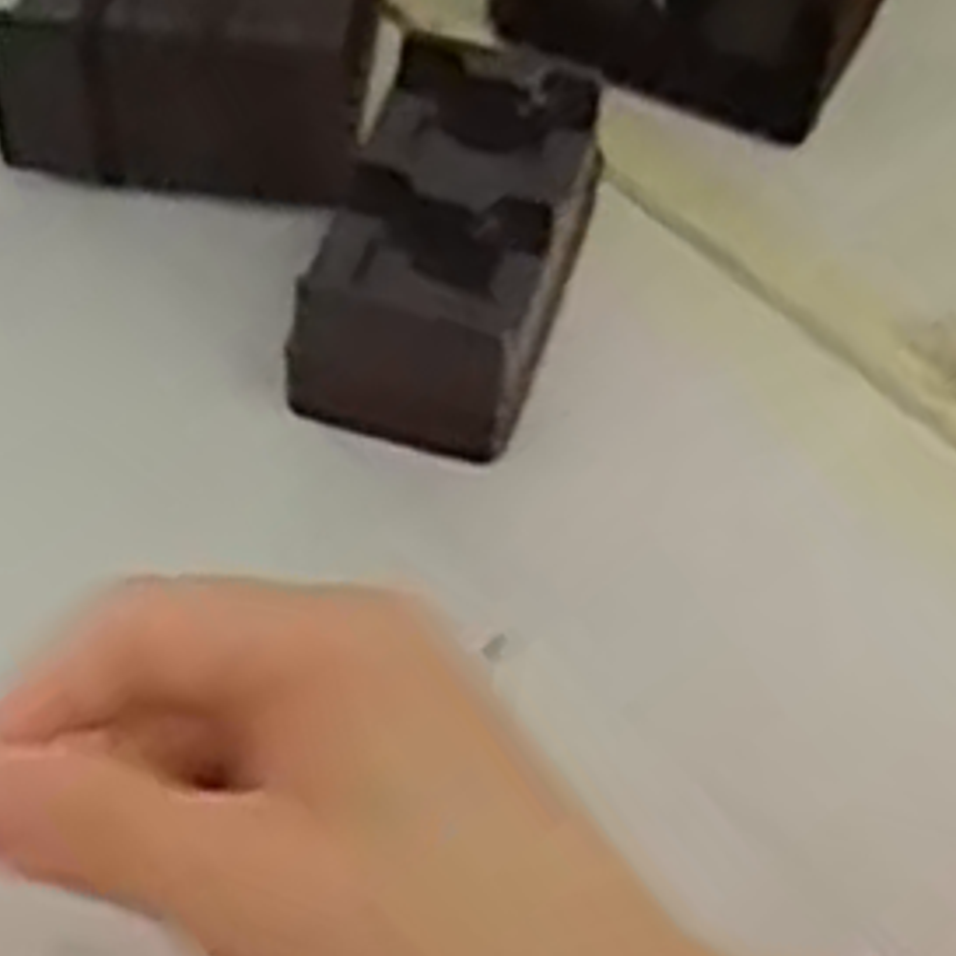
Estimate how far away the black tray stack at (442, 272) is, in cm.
52.1
